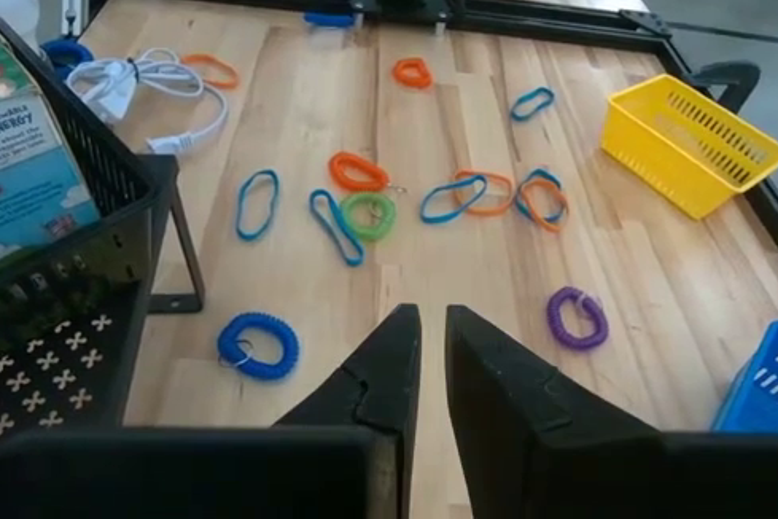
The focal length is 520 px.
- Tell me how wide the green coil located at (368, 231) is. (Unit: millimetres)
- Approximately 44 mm.
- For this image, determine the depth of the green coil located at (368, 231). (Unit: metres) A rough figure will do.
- 0.43 m.
